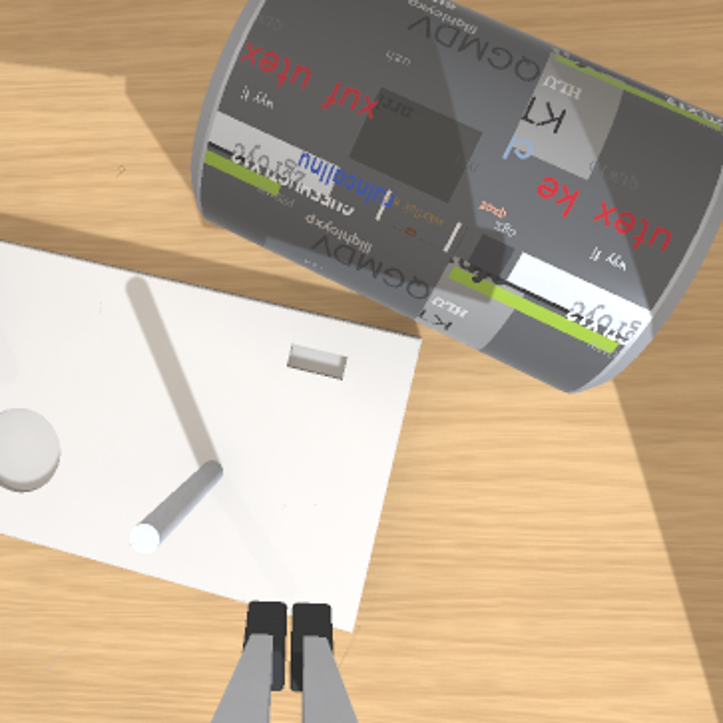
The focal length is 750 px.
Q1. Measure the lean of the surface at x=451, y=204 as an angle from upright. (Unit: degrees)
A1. 72

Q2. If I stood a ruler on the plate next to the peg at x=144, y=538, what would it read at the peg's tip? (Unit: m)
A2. 0.063

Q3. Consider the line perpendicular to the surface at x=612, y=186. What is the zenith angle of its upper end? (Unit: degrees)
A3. 9

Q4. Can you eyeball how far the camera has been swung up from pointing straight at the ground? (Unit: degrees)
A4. 6

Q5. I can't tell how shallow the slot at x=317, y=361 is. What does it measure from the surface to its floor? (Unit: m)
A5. 0.004

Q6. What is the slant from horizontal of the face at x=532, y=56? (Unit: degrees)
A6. 45

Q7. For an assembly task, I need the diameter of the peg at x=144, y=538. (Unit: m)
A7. 0.007

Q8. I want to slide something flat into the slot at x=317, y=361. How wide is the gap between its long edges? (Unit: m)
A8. 0.007

